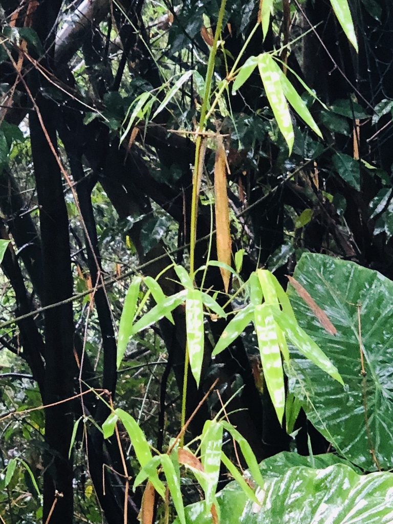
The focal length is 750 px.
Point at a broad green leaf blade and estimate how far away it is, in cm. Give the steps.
Pixel: (270, 356)
Edge pixels: (262, 305), (281, 423)
Size in pixels = √((281 - 262)² + (423 - 305)²) = 120 px
True size ≈ 14.6 cm
Distance = focal length · true size / size in pixels = 750 · 14.6 / 120 = 91.2 cm
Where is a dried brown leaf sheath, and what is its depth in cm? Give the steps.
Pixel: (222, 212)
Edge pixels: (218, 137), (225, 291)
Size in pixels = √((225 - 218)² + (291 - 137)²) = 154 px
True size ≈ 22.4 cm
Distance = focal length · true size / size in pixels = 750 · 22.4 / 154 = 109.1 cm
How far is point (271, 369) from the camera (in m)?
0.911
